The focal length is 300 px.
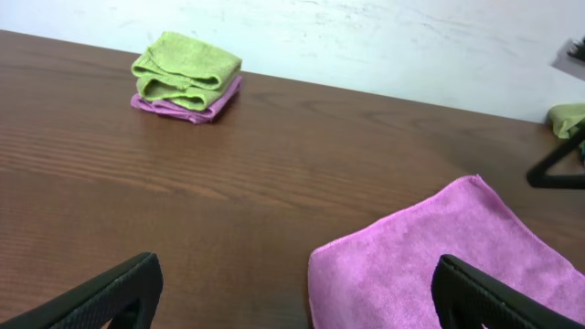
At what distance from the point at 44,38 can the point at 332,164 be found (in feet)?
1.927

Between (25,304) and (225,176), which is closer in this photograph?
(25,304)

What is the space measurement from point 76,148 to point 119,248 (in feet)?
0.524

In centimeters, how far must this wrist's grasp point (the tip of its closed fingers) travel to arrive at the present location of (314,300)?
17.5

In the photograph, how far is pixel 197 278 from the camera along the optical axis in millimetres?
248

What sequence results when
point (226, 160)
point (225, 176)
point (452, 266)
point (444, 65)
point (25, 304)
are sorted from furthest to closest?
point (444, 65) → point (226, 160) → point (225, 176) → point (25, 304) → point (452, 266)

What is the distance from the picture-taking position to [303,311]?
0.243 meters

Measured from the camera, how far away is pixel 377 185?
0.386 meters

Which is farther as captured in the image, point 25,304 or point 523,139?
point 523,139

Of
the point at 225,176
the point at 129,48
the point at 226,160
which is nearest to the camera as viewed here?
the point at 225,176

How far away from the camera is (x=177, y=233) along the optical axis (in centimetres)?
27.7

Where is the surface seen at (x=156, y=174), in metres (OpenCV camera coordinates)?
(-0.156, 0.011, 0.332)

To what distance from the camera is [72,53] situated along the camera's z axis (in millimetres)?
522

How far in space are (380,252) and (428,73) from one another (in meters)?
0.473

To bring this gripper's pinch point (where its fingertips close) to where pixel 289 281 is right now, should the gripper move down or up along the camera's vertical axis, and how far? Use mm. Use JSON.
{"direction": "down", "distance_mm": 69}

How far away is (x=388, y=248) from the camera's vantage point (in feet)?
1.013

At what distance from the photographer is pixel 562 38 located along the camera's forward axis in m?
0.586

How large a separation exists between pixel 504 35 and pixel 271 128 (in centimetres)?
51.3

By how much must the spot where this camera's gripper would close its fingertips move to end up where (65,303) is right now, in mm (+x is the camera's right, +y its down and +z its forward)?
(-47, -5, -34)

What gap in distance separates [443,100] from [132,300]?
2.340ft

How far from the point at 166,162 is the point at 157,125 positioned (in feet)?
0.260

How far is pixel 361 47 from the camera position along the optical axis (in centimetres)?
59.4

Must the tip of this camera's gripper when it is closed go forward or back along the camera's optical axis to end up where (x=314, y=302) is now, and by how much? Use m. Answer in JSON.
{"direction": "forward", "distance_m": 0.152}

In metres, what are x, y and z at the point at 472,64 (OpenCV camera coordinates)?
(0.370, -0.210, 0.616)

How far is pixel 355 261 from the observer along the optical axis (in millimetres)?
286

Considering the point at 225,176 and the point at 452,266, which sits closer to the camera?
the point at 452,266

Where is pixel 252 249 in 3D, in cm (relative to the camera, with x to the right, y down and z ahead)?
(-4.0, 8.0, 27.9)
